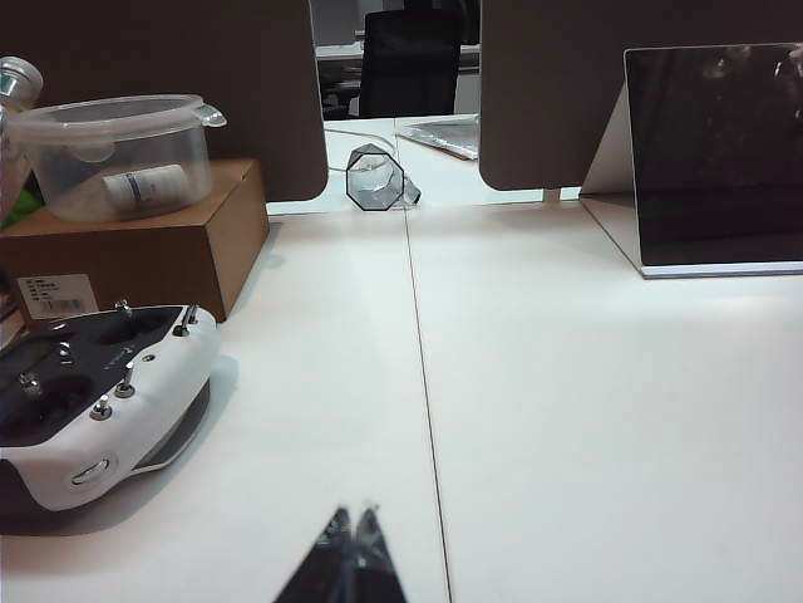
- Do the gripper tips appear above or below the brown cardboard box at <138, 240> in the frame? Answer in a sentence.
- The gripper tips appear below the brown cardboard box at <138, 240> in the frame.
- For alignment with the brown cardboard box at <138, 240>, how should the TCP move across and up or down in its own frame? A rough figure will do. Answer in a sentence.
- To line the gripper up with the brown cardboard box at <138, 240> in its own frame, it should move 21 centimetres to the left and 10 centimetres down.
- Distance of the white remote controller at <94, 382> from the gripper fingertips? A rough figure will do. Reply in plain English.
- Straight-line range from the fingertips to the white remote controller at <94, 382>: 29 centimetres.
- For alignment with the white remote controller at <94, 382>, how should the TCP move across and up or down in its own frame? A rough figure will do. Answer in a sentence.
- In the tool frame, pointing the fingers straight at the white remote controller at <94, 382> calls for a shift of 17 centimetres to the left and 12 centimetres down.
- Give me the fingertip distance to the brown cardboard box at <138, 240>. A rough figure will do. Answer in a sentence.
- The Euclidean distance from the gripper fingertips to the brown cardboard box at <138, 240> is 43 centimetres.
